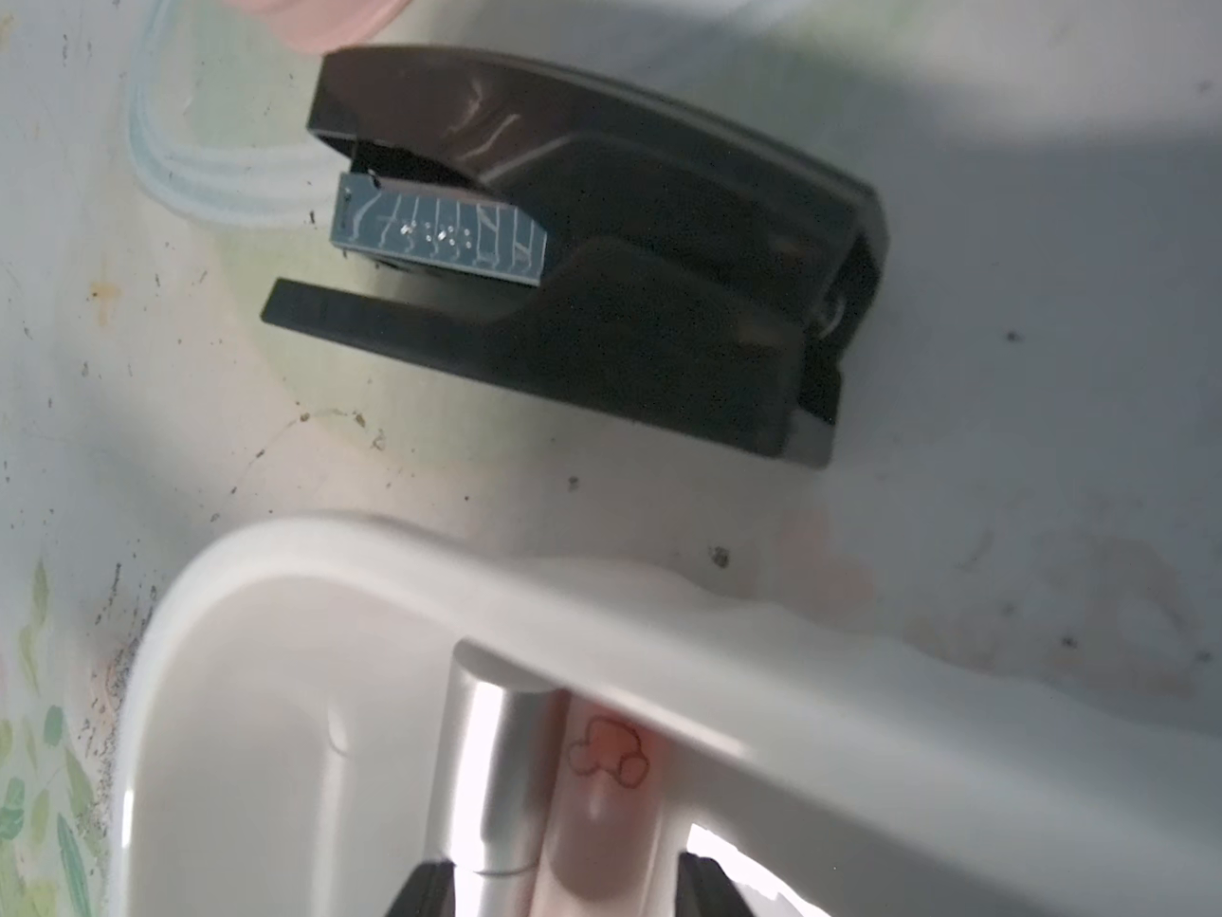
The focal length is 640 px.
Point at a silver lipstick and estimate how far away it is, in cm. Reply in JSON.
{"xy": [505, 830], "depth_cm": 9.7}
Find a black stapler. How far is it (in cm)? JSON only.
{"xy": [695, 249], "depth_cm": 8.1}
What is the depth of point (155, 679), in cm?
7.8
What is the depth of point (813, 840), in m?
0.100
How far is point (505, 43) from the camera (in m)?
0.126
